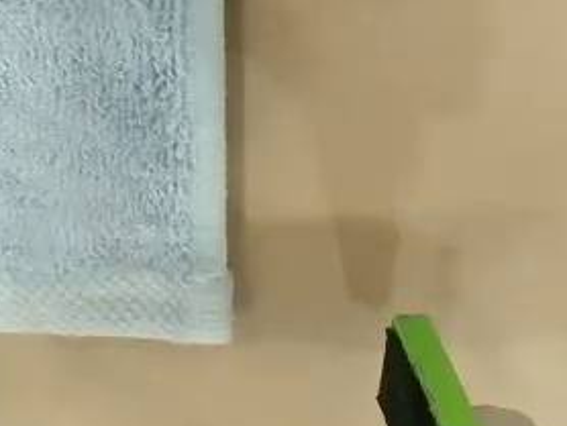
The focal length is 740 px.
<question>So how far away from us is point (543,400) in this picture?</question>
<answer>17.9 centimeters</answer>
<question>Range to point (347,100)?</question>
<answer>13.7 centimeters</answer>
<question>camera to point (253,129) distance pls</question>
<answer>13.9 centimeters</answer>
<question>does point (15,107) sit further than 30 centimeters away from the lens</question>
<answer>no</answer>
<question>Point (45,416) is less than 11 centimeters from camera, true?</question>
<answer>no</answer>
